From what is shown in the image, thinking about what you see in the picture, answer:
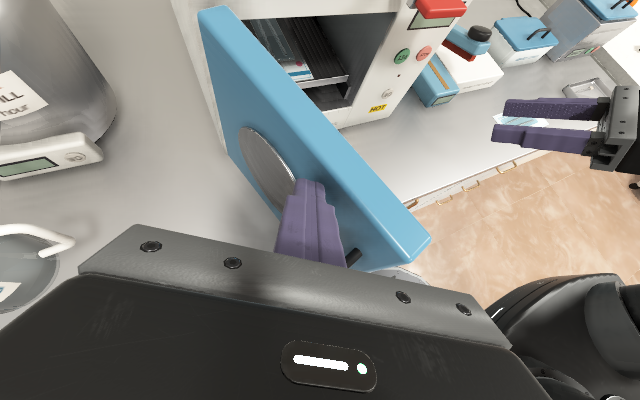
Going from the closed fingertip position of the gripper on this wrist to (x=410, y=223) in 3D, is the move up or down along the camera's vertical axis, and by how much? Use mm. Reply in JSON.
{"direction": "down", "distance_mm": 20}

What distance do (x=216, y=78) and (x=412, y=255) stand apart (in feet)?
0.761

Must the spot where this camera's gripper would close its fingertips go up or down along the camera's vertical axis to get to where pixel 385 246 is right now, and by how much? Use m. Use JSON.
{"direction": "down", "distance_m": 0.035}

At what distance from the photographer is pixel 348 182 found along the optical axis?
0.163 metres

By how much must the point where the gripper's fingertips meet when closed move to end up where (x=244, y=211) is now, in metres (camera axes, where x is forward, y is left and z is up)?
(0.219, 0.115, -0.023)

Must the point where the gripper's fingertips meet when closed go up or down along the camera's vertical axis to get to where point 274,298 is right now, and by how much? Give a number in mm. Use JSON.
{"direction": "down", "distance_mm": 28}

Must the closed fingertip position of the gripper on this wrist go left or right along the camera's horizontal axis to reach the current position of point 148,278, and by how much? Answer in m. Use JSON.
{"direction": "left", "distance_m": 0.028}

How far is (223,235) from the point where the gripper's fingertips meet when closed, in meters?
0.251

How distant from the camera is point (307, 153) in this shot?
0.575 feet

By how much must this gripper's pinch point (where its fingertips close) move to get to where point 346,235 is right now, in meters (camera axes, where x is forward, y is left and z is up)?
(0.017, -0.032, -0.034)

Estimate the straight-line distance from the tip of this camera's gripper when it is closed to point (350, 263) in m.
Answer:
0.065

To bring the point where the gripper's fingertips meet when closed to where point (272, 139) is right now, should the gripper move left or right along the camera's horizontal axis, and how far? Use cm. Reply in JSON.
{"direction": "left", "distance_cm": 3.1}

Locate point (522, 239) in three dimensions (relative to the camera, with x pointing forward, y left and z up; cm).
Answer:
(164.6, -136.9, -26.7)

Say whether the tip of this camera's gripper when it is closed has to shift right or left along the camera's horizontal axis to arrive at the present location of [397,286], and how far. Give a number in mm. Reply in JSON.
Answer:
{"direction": "right", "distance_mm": 35}

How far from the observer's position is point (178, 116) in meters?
0.440

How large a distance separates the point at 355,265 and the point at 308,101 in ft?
0.479

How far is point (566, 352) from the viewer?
408 millimetres

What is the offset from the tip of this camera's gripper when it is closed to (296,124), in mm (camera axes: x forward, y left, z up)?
(-14, 7, 49)

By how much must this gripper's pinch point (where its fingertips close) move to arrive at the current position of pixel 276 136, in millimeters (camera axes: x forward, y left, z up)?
(15, 26, 48)

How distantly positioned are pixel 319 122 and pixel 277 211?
184 millimetres
